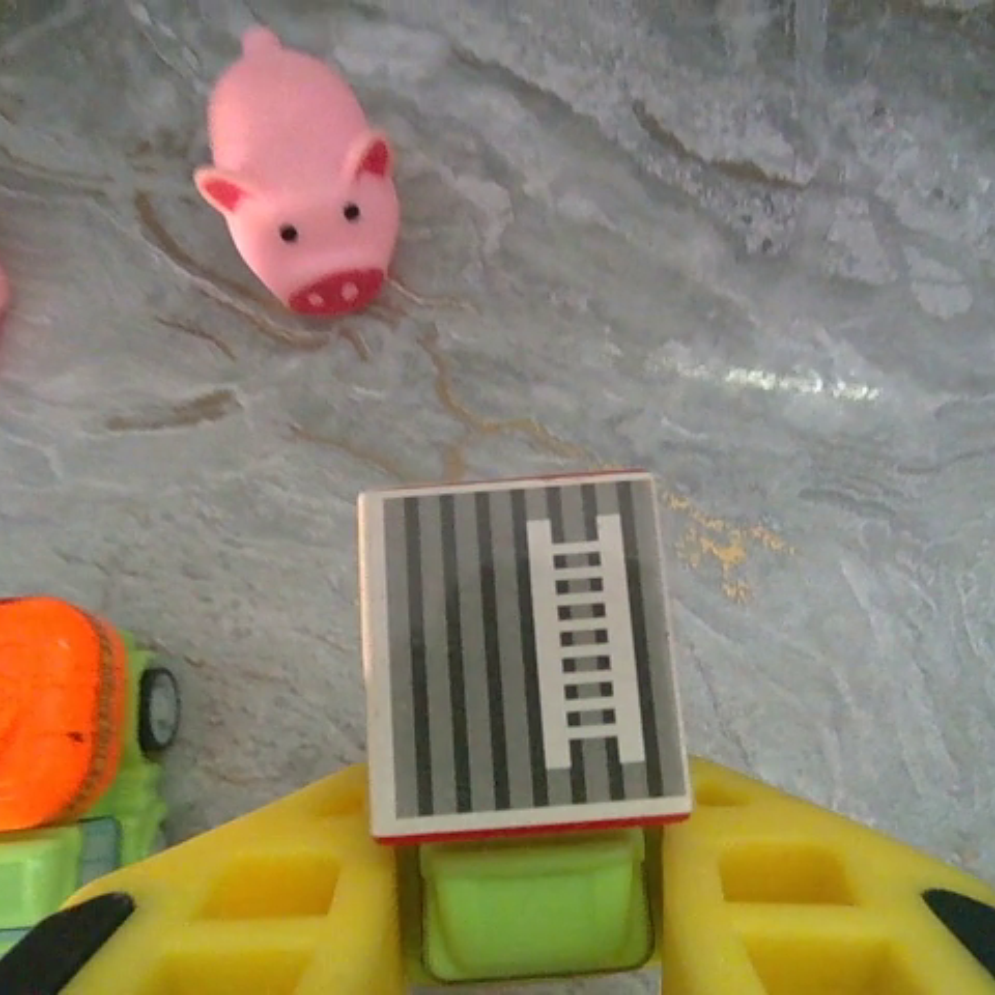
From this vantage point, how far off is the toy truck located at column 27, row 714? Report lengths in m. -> 0.100m
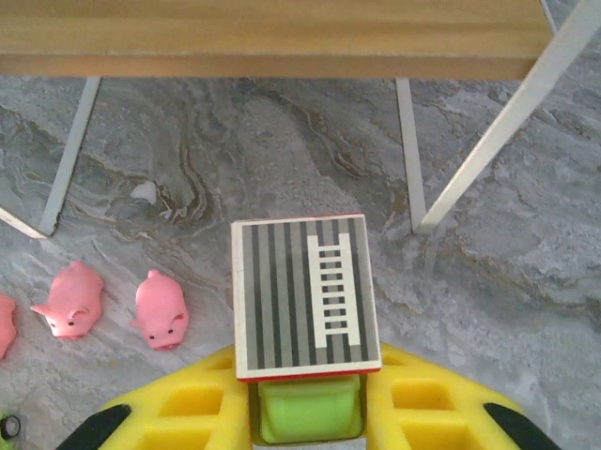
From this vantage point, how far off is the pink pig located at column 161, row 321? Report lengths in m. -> 0.224m
